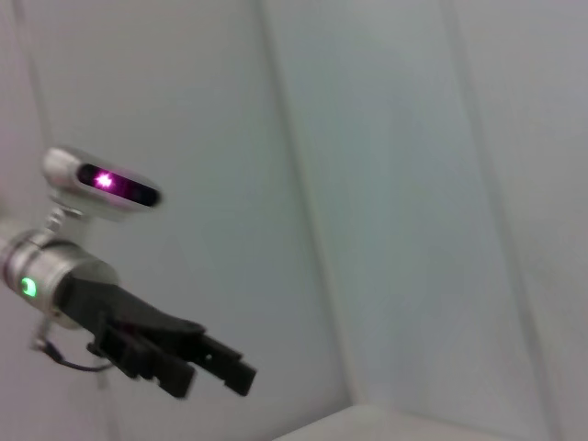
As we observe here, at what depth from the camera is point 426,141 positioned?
2.278 feet

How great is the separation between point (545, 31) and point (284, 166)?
0.555 metres

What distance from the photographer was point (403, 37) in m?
0.701

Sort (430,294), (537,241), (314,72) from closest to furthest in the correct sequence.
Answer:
1. (537,241)
2. (430,294)
3. (314,72)

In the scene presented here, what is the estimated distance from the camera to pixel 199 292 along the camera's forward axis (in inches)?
35.62

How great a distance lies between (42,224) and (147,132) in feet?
0.700

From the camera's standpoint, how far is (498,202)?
0.610 metres

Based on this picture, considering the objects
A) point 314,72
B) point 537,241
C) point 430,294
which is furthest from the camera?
point 314,72

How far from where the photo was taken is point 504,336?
2.084ft

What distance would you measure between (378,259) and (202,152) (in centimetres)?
34.8

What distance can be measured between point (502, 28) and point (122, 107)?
0.581m

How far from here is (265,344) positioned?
3.086 ft

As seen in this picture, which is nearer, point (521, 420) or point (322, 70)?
point (521, 420)

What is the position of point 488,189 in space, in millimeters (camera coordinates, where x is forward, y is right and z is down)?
(619, 208, -36)

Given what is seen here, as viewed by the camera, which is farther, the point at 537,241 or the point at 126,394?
the point at 126,394

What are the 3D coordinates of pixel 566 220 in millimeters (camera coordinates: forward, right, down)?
(539, 256, -1)

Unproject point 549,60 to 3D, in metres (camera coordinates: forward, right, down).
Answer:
(0.523, 0.232, -0.151)

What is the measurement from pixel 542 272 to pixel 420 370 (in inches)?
10.90

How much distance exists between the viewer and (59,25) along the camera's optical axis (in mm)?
856

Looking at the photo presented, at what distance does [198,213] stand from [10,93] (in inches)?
12.76

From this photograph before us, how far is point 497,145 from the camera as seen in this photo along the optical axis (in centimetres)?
59.7

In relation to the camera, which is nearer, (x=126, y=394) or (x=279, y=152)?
(x=126, y=394)

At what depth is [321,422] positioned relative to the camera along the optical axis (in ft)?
3.102
